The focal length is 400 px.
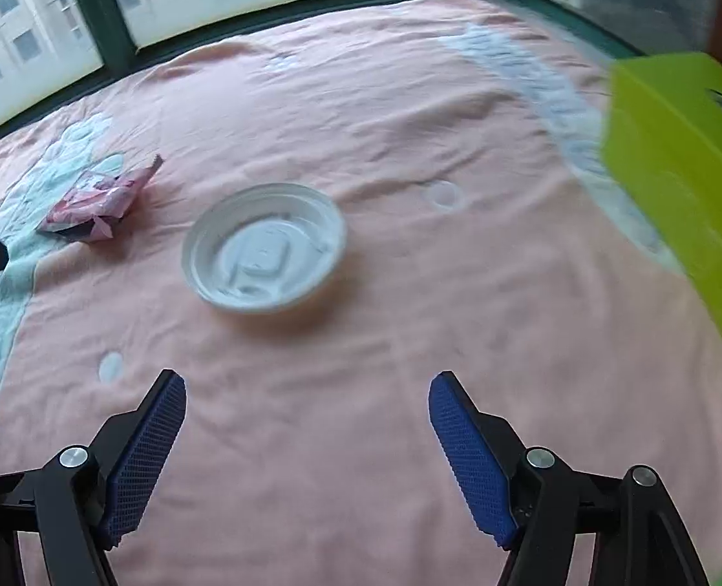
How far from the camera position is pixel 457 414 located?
0.328ft

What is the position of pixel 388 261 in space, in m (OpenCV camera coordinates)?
(0.015, -0.018, 0.226)

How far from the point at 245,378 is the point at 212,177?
6.67 inches

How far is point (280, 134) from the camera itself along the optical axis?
304 millimetres

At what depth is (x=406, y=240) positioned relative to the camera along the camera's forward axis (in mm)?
233

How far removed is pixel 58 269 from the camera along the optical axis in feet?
0.783

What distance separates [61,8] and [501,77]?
1.935 ft

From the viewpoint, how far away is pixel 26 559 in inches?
4.92

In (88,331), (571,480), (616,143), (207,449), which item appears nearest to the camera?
(571,480)

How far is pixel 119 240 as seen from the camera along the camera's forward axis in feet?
0.814

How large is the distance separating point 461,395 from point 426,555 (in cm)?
9.0

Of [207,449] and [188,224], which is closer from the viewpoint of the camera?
[207,449]

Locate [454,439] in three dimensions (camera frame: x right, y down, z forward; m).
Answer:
(0.026, 0.039, 0.101)

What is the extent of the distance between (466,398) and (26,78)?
704mm

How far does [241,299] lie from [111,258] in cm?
11.9

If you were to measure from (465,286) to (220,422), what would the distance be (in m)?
0.145

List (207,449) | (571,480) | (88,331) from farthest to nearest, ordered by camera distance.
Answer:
1. (88,331)
2. (207,449)
3. (571,480)

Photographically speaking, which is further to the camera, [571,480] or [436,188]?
[436,188]

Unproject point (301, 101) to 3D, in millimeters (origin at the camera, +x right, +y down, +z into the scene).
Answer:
(-51, -175, 332)

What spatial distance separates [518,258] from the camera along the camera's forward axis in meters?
0.220

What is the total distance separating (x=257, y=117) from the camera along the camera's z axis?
0.323 meters

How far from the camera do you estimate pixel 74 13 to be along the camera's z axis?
34.8cm

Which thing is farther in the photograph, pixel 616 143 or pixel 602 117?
pixel 602 117
